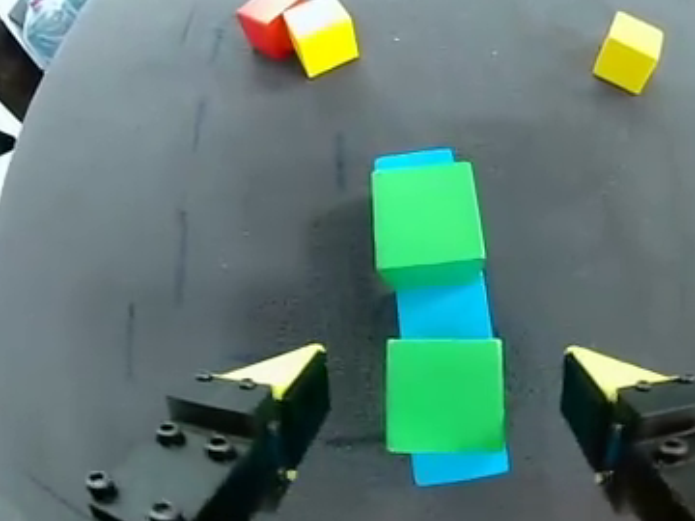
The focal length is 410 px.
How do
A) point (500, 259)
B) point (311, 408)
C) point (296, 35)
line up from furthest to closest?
1. point (296, 35)
2. point (500, 259)
3. point (311, 408)

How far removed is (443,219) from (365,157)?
0.289 feet

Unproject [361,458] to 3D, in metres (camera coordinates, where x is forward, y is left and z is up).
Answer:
(0.152, -0.002, -0.080)

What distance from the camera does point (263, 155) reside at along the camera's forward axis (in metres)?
0.202

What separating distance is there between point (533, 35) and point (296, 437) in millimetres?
236

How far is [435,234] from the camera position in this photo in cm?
11.2

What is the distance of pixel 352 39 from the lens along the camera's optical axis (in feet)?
0.645

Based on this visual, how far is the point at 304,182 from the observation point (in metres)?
0.192

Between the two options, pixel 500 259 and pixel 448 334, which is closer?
pixel 448 334

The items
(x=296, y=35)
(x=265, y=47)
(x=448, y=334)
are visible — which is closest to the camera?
(x=448, y=334)

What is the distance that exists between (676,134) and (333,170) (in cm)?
18.8

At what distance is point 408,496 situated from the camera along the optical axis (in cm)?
14.4

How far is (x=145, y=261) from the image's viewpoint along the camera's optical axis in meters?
0.197

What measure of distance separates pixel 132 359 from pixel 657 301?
25.1 centimetres

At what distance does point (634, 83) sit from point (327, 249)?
18.6 centimetres

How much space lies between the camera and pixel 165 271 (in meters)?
0.193

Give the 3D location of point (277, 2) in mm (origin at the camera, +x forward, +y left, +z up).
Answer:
(197, 48, 143)

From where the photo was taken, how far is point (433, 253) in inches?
4.34

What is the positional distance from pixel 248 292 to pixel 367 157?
8.4 cm

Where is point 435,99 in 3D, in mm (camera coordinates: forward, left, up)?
(193, -43, 82)

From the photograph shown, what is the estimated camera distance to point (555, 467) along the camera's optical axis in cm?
13.4

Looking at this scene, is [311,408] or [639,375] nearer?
[639,375]

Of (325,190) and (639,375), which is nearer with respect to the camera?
(639,375)
